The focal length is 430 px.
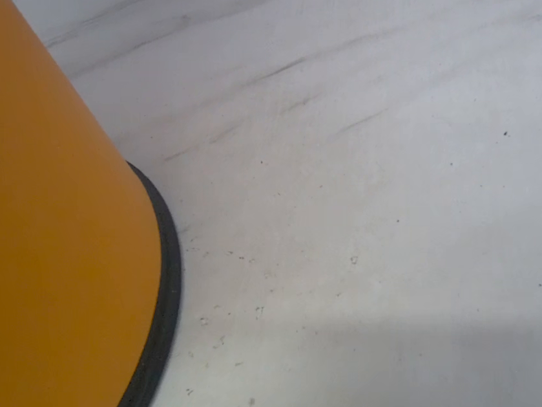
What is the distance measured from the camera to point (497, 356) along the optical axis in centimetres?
15.8

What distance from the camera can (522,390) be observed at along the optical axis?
0.489ft

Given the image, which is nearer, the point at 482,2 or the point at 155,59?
the point at 482,2

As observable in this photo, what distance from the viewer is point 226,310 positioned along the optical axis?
20.2 cm

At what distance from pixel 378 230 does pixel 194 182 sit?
10.8cm

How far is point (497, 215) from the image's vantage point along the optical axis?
0.195 metres

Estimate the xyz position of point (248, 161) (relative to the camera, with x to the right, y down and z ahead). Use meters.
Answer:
(-0.011, -0.022, 0.254)

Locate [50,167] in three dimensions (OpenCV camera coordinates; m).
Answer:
(-0.069, -0.010, 0.155)

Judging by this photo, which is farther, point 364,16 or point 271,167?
point 364,16

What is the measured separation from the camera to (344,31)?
12.01 inches

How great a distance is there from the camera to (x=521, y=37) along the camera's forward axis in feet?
0.858

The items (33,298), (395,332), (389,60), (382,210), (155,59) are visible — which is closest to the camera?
(33,298)

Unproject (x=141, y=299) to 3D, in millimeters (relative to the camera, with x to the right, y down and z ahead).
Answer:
(-52, 38, 190)

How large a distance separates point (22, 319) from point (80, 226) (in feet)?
0.115

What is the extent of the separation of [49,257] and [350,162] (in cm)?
14.6

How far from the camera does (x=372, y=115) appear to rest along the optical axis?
0.252m

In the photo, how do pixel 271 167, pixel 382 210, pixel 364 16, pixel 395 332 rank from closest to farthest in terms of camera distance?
pixel 395 332, pixel 382 210, pixel 271 167, pixel 364 16

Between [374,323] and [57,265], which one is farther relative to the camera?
[374,323]

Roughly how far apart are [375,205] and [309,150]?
0.053 meters

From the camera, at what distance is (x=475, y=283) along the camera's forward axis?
17.8cm

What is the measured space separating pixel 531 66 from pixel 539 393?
7.23 inches

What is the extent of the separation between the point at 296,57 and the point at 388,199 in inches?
5.08

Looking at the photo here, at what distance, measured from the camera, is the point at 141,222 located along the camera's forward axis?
0.204 m
